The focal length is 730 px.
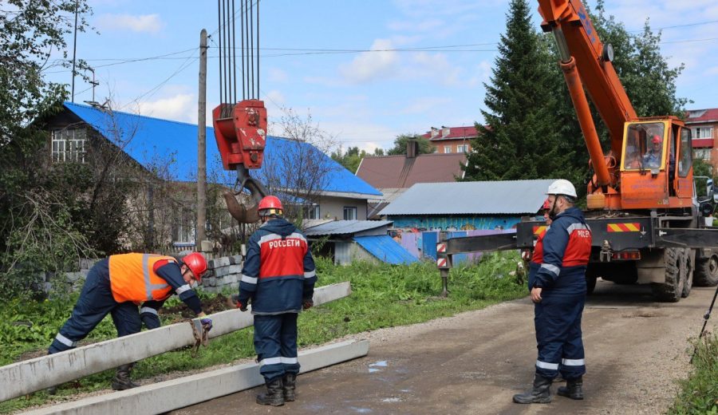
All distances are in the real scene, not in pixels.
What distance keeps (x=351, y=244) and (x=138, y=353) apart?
14.0 metres

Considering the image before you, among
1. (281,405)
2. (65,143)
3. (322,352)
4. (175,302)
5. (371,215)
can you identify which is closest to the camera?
(281,405)

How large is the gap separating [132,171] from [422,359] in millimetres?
9307

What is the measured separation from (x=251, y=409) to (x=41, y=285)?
7.37 metres

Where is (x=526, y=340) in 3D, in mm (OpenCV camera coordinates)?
(2292, 1821, 10039)

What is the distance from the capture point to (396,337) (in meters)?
10.4

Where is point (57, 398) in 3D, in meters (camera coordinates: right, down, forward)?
(-2.84, 1.80, 6.91)

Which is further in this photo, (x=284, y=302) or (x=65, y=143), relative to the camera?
(x=65, y=143)

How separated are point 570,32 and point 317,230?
10215 millimetres

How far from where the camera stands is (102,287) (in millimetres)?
7145

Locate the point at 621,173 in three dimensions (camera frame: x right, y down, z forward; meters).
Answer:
(5.09, -0.66, 14.21)

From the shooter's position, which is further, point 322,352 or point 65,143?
point 65,143

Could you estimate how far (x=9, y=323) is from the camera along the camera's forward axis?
33.4 ft

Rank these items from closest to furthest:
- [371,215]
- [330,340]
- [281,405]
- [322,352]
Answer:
[281,405] < [322,352] < [330,340] < [371,215]

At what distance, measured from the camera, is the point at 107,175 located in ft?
48.8

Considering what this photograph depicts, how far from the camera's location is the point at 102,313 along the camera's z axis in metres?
7.23

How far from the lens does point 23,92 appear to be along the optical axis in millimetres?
12289

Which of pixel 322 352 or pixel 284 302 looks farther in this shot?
pixel 322 352

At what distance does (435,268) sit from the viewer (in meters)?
19.2

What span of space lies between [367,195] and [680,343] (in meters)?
23.7

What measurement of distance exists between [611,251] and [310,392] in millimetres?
7488

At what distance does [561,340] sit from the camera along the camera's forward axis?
661 centimetres

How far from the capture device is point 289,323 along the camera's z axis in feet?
22.7
